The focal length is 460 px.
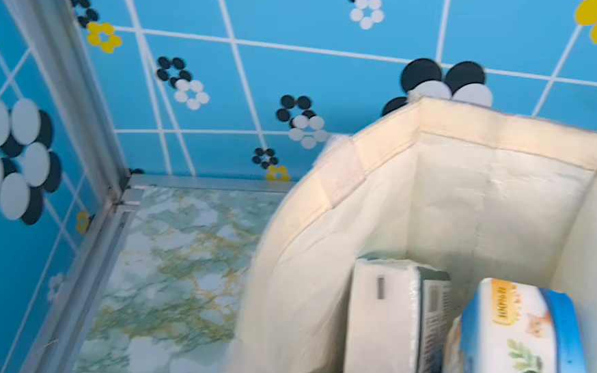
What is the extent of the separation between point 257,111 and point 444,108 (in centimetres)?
35.2

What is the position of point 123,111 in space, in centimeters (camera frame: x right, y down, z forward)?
(-23.3, -9.6, 65.7)

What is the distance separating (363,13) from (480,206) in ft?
0.902

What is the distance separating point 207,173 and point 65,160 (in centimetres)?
18.9

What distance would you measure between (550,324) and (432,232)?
0.444ft

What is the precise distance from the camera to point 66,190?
2.001ft

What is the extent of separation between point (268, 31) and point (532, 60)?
327 millimetres

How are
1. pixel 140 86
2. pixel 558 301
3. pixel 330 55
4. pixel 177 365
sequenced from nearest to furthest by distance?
pixel 558 301, pixel 177 365, pixel 330 55, pixel 140 86

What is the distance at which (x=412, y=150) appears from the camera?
0.342 m

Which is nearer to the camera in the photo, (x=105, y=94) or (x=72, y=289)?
(x=72, y=289)

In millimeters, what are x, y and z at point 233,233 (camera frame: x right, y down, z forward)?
(-80, 57, 609)

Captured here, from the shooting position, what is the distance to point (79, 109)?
0.618m

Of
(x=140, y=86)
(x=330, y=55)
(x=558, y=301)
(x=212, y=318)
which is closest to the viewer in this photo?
(x=558, y=301)

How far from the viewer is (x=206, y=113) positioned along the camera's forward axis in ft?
2.124

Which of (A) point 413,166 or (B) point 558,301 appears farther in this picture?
(A) point 413,166

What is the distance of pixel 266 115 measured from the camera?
0.641m

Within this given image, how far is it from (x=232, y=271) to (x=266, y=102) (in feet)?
0.704

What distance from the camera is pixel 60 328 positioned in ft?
1.831

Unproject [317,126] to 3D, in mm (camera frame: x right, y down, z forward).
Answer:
(32, -79, 644)

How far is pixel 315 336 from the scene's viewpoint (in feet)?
1.154

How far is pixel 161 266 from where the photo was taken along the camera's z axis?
1.890 ft

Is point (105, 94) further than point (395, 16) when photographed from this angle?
Yes

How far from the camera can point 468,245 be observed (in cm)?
39.4
